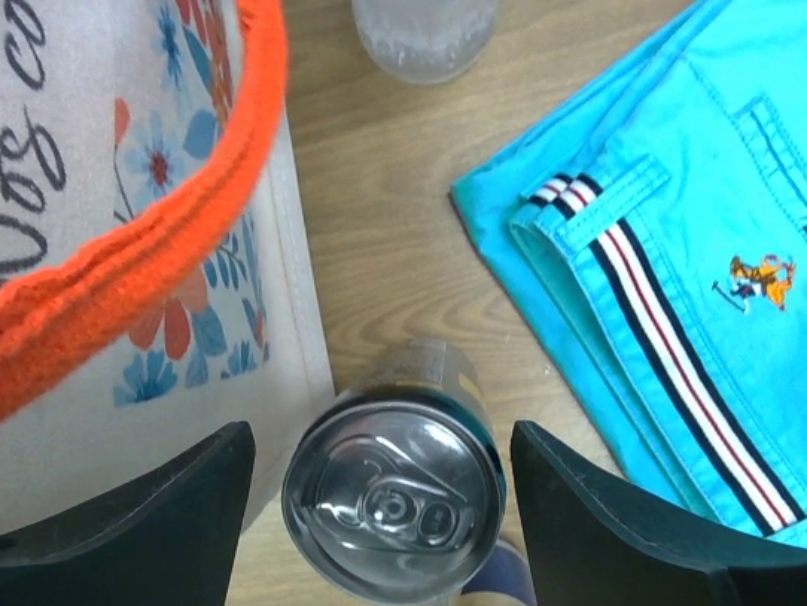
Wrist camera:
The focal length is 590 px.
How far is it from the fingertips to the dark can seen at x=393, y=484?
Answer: 13 mm
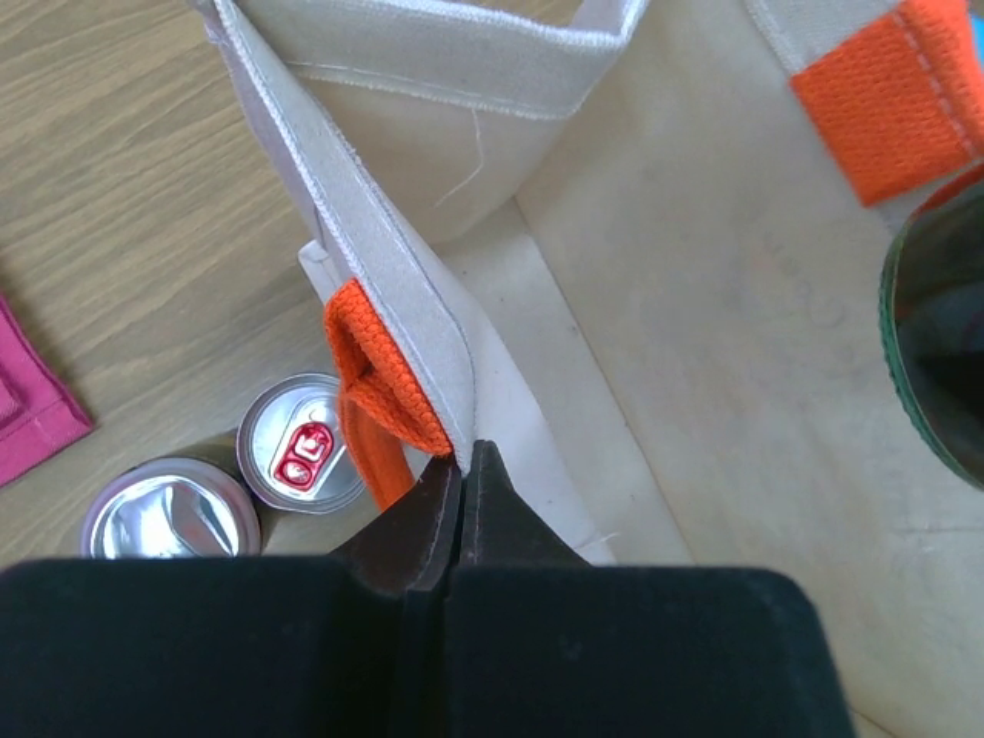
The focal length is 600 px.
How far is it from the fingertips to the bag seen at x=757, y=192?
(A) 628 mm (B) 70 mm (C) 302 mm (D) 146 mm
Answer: (D) 146 mm
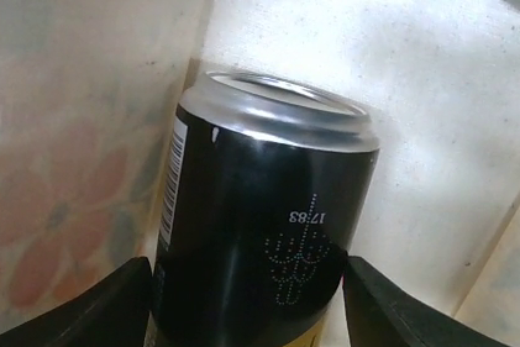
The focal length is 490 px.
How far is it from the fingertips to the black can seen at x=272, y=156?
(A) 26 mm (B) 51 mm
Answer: (B) 51 mm
